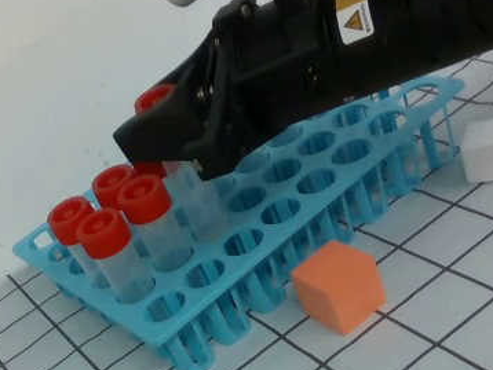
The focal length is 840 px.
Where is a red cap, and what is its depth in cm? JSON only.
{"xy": [103, 231], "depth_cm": 48.1}
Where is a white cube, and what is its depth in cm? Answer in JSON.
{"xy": [492, 147], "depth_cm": 53.3}
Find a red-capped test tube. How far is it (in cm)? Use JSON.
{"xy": [64, 220], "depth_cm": 51.8}
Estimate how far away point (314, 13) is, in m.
0.395
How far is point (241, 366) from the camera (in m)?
0.506
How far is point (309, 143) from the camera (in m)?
0.592
